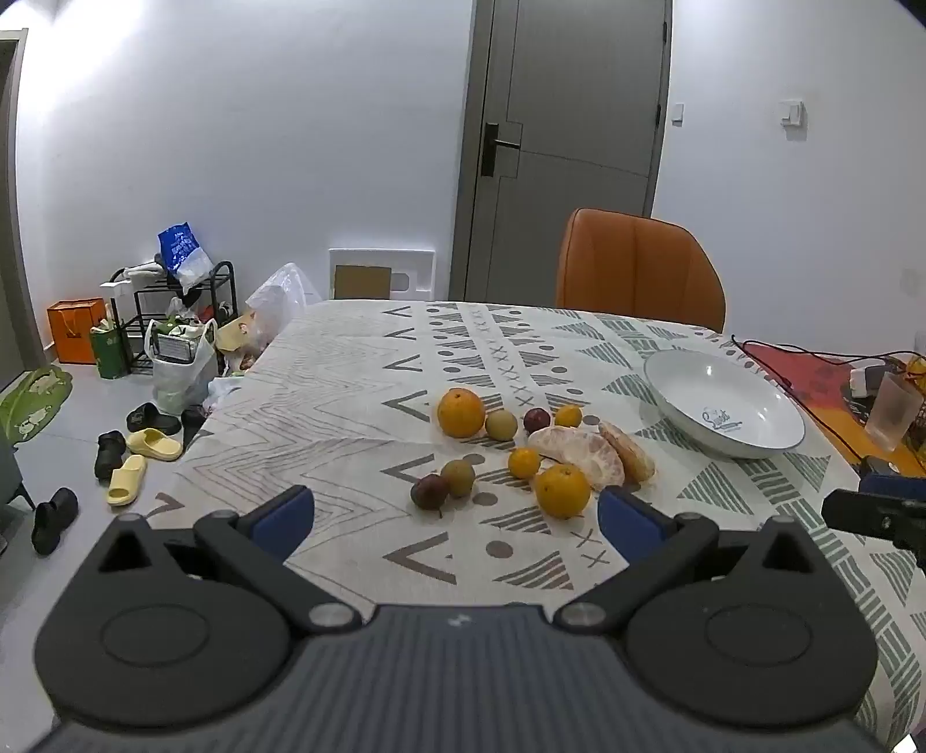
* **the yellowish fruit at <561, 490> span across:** 4 centimeters
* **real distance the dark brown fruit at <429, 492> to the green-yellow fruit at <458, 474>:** 3 centimeters
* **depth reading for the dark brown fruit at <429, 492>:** 29 centimeters
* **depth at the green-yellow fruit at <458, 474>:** 30 centimeters
